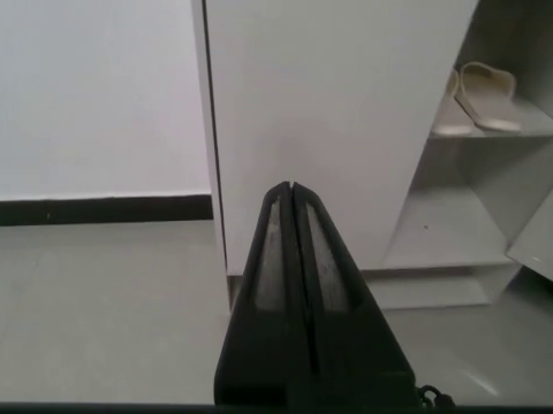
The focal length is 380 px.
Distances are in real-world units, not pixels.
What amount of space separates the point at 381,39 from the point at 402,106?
0.09 metres

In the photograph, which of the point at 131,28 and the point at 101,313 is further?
the point at 101,313

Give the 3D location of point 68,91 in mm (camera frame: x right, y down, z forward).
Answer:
(-405, -225, 714)

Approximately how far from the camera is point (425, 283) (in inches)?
32.53

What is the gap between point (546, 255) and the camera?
670 mm

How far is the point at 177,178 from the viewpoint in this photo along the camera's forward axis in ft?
2.88

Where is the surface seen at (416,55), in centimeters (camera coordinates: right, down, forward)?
(15.2, -16.6, 42.2)

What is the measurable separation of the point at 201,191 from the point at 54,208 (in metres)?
0.35

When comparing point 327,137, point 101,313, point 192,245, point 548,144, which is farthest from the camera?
point 192,245

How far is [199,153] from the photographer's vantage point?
82.8 centimetres

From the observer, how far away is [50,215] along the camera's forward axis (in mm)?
894

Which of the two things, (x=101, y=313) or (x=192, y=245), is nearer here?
(x=101, y=313)

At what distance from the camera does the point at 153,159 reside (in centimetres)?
83.4

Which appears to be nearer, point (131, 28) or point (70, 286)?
point (131, 28)

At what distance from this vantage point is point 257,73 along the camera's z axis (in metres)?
0.42

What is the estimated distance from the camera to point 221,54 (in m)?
0.40

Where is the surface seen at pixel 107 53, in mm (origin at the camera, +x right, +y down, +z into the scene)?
(-308, -280, 674)

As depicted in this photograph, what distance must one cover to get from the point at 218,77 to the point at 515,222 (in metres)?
0.62

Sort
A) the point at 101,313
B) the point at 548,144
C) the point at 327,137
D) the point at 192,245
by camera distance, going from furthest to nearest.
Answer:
the point at 192,245 > the point at 101,313 > the point at 548,144 > the point at 327,137

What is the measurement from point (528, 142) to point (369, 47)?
447 mm

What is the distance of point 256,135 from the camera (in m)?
0.47

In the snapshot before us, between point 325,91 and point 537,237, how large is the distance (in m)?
0.49

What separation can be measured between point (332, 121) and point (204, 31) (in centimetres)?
18.2
